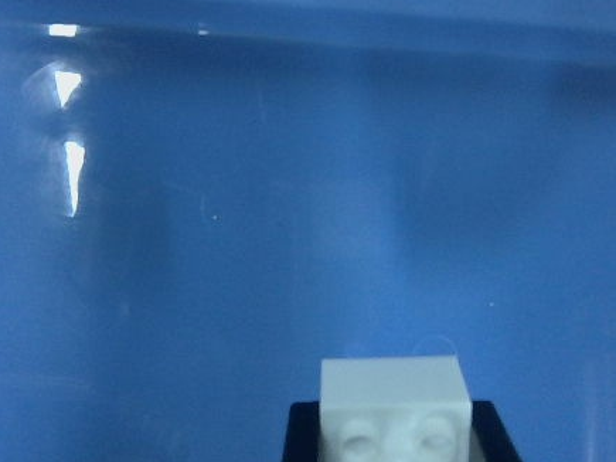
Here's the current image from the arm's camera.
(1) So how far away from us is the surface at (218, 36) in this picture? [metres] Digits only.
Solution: 0.202
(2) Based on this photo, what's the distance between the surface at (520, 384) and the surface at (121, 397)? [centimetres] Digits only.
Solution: 14.6
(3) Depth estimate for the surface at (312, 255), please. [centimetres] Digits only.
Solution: 22.6
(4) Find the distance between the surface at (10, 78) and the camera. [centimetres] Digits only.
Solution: 20.7
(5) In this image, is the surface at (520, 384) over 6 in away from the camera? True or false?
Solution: True
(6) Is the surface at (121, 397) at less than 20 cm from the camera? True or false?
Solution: False
